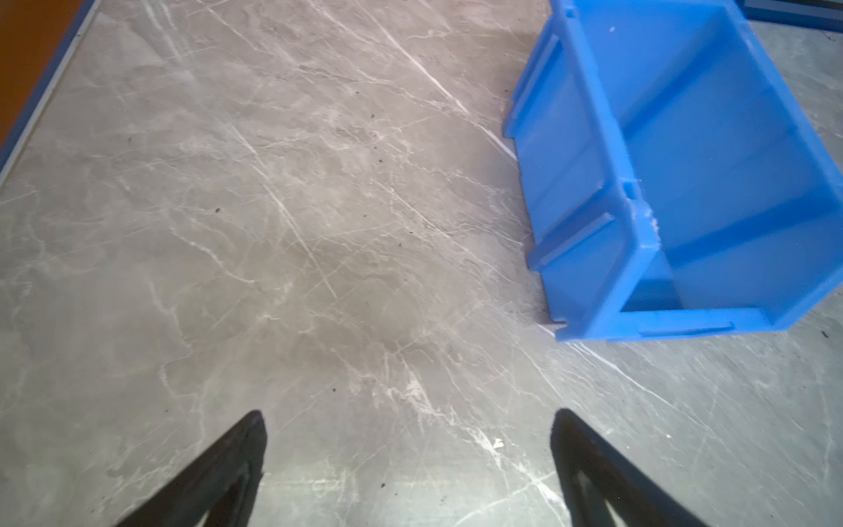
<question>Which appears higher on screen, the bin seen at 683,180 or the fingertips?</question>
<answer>In the 2D image, the bin seen at 683,180 appears higher than the fingertips.</answer>
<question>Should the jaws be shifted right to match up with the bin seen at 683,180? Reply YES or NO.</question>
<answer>YES</answer>
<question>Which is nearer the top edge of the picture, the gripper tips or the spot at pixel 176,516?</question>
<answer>The gripper tips are nearer the top of the picture than the spot at pixel 176,516.</answer>
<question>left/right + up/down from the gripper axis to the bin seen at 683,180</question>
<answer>Go 24 centimetres right and 3 centimetres up.</answer>
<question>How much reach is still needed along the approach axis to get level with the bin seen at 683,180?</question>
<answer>Something like 20 centimetres.</answer>
